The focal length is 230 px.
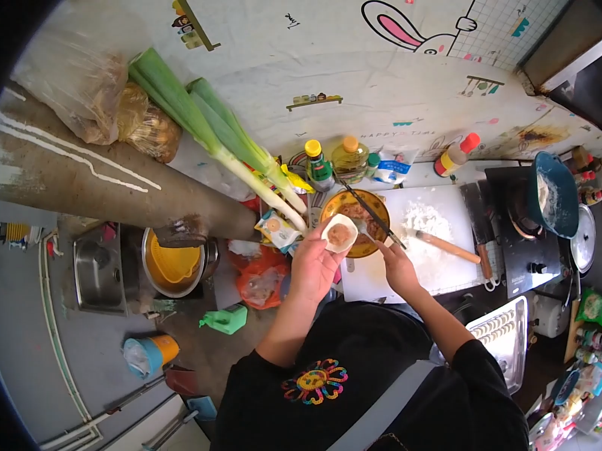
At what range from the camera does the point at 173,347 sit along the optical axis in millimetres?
1364

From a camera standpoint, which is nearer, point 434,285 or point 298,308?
point 298,308

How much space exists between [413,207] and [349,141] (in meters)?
0.32

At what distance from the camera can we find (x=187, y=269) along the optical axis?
83.2 cm

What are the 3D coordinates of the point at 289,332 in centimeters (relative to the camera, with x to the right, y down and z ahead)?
(-2.0, 16.0, 32.2)

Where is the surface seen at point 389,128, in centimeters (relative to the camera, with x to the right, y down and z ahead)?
(19.5, -22.5, 46.8)

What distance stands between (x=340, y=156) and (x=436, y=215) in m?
0.36

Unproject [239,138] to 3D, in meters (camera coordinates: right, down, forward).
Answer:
(-0.108, -0.149, 0.369)

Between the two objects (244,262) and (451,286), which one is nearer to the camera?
(451,286)

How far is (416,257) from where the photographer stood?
620mm

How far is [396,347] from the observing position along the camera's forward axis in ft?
1.02

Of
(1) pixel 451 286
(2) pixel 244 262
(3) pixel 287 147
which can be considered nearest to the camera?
(3) pixel 287 147

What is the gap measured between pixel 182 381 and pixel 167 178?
182.2 centimetres

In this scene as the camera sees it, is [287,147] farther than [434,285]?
No

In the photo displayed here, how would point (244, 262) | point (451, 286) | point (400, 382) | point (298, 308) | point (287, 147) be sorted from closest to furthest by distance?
point (400, 382), point (298, 308), point (287, 147), point (451, 286), point (244, 262)

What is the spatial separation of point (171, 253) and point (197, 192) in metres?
0.66

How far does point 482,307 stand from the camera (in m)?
1.01

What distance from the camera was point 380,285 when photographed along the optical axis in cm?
64.9

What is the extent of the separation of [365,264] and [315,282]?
1.248 ft

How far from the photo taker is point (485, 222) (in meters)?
0.59

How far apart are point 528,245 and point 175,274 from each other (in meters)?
1.30

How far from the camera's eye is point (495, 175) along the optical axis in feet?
1.73

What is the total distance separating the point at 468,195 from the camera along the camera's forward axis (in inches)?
24.14
